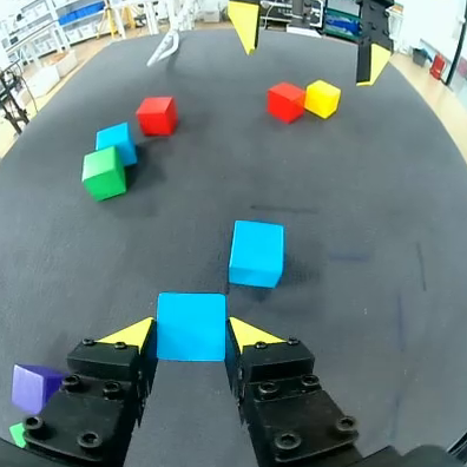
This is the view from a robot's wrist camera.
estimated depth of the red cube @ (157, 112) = 21 cm.
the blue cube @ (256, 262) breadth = 3 cm.
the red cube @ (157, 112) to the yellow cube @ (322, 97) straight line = 17 cm.
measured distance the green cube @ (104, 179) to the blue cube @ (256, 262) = 13 cm.
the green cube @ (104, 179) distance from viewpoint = 19 cm.
